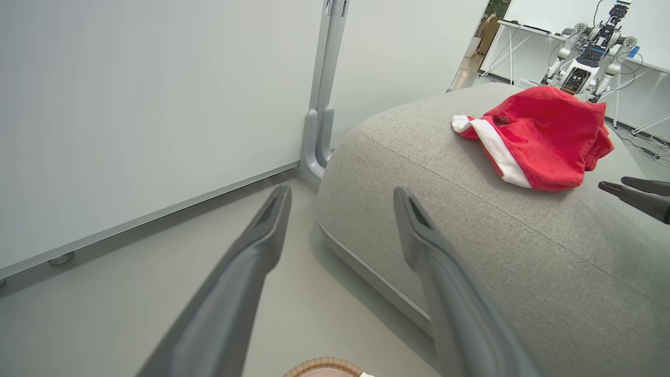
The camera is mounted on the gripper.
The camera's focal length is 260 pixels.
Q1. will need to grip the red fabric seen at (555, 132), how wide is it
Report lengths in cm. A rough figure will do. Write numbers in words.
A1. twelve centimetres

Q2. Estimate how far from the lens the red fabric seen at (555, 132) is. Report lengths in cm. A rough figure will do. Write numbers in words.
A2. thirty-four centimetres

